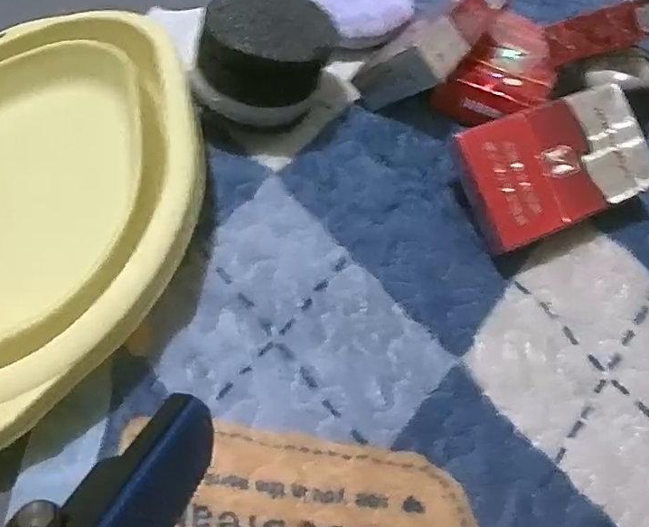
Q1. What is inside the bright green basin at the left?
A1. The basin at the left is pale yellow, not bright green, and the part in view looks empty.

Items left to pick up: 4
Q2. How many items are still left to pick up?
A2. 4 items

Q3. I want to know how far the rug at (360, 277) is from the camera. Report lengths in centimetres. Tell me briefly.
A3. Measured from the camera, the rug at (360, 277) is 24.9 cm away.

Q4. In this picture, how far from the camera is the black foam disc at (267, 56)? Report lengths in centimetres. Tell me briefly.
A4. The camera sees the black foam disc at (267, 56) at a depth of 25.2 cm.

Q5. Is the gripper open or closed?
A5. It can't be told from this view, as only one blue and black part that may be a finger is visible.

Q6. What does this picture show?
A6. A pale yellow basin, a round dark foam-topped object and some red boxes lie on a blue and white diamond-patterned fabric.

